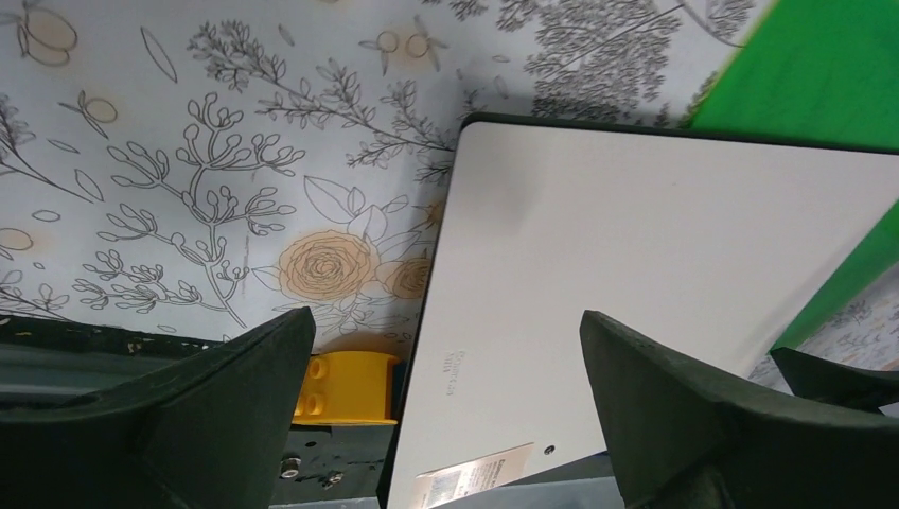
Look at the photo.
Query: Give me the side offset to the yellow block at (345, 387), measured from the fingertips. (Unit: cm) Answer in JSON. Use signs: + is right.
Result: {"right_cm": -4.7}
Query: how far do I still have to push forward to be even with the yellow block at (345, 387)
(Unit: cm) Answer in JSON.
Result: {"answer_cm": 0.8}
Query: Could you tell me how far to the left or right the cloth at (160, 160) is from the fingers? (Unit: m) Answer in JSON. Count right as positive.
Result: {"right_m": -0.085}
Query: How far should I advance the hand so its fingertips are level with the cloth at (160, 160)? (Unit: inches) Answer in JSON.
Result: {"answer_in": 1.1}
